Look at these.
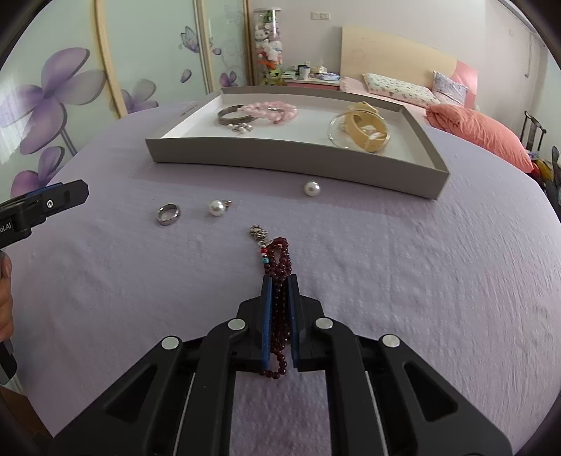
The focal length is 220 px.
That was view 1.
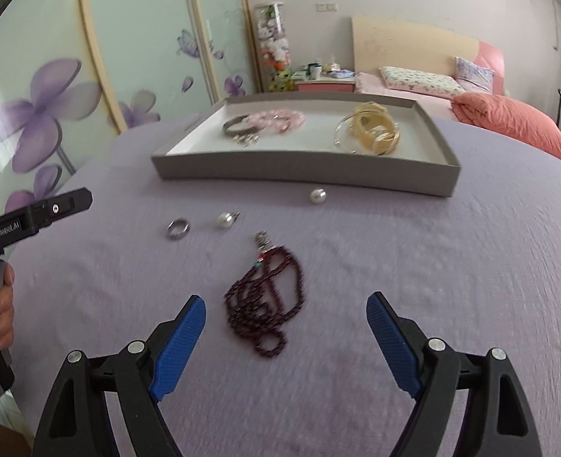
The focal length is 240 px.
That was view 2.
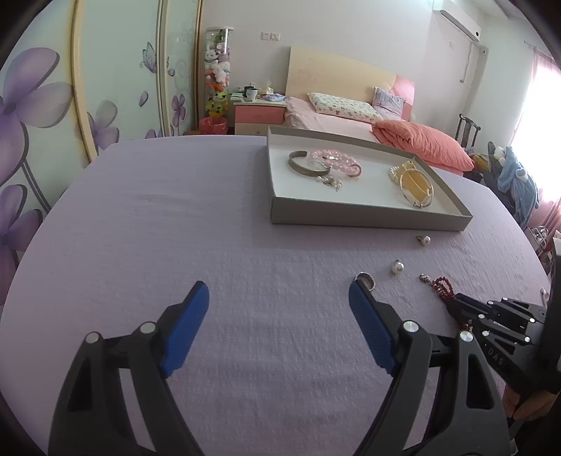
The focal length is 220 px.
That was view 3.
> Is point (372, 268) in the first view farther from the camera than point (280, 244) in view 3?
No
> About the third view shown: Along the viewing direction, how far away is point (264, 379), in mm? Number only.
121
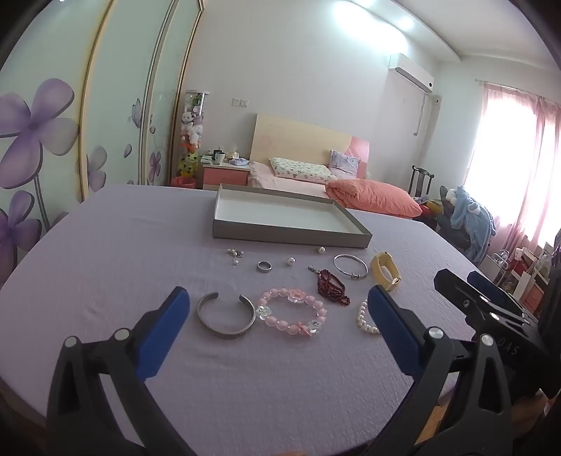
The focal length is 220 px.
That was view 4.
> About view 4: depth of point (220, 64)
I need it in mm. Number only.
1743
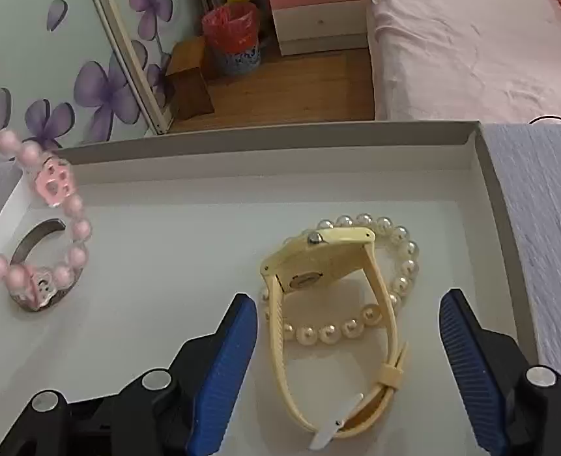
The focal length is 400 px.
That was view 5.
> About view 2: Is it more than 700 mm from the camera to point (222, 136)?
No
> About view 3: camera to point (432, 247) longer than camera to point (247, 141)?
No
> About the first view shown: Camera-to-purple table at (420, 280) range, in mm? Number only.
125
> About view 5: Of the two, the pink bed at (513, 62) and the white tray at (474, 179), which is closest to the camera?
white tray
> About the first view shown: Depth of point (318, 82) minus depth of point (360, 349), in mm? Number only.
1441
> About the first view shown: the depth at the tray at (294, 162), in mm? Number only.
188
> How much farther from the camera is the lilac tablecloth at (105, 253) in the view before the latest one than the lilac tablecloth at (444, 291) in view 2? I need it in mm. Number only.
126
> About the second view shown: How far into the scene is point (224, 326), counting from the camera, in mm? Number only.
135
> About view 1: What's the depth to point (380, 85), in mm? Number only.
1278
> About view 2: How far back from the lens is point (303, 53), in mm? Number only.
1720
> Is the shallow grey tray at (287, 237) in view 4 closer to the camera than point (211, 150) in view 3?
No
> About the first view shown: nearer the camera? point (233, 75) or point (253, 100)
point (253, 100)
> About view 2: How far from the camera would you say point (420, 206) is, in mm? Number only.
182
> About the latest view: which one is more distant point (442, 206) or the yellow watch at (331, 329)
point (442, 206)
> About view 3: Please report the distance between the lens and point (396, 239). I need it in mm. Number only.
234
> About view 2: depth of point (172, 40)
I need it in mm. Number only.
889
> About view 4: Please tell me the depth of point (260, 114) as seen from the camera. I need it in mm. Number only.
2072
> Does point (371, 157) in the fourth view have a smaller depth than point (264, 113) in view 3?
No
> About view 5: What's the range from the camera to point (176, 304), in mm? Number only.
195
